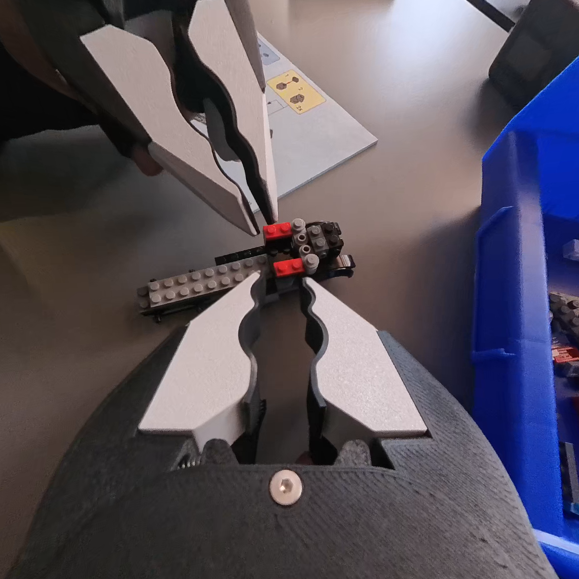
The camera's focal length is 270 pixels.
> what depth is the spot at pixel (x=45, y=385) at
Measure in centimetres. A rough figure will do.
The spot at pixel (x=45, y=385) sits about 15 centimetres away.
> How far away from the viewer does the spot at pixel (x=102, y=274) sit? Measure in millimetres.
Roughly 178 millimetres.
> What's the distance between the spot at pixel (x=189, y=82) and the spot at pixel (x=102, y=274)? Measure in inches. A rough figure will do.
Straight line: 5 inches.
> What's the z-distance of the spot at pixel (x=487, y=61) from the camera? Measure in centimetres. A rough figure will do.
It's 27 centimetres away.
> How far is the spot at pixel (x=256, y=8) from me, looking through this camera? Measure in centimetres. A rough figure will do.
It's about 30 centimetres away.
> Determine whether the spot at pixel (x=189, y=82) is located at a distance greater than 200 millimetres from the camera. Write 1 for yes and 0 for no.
0
